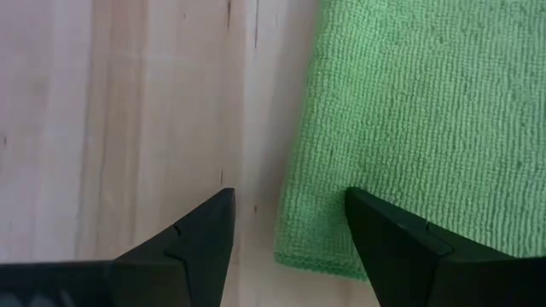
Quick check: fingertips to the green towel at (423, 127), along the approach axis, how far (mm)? 7 millimeters
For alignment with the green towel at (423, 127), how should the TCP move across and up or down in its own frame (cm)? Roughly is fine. 5 centimeters right and 3 centimeters up
